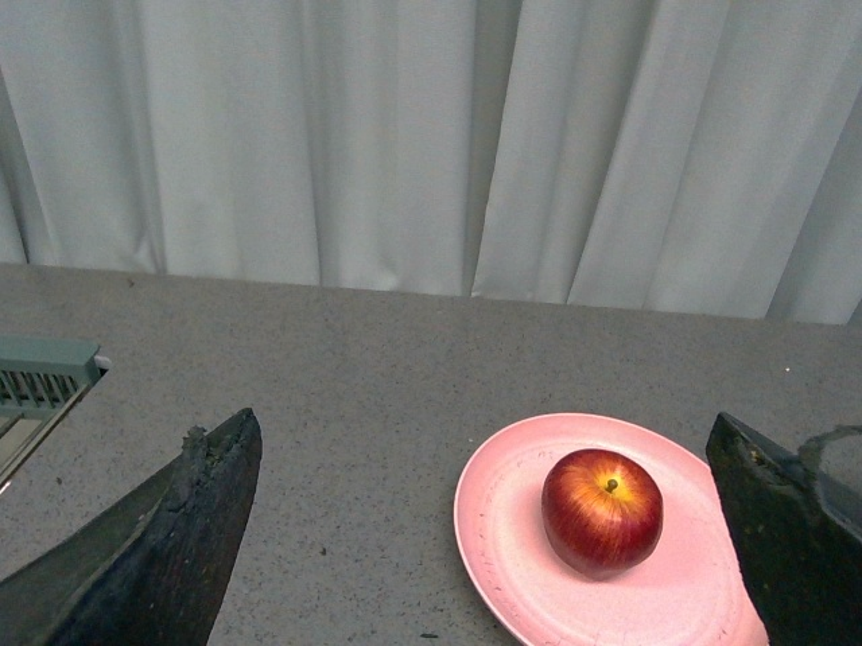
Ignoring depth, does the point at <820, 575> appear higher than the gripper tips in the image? no
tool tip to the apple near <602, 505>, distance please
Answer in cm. approximately 28.2 cm
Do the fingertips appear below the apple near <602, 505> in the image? no
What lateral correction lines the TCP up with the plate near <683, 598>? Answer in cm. right by 16.5 cm
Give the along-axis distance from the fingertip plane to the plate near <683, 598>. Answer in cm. approximately 14.7 cm
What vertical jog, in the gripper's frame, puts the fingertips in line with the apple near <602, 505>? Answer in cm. down by 20.4 cm
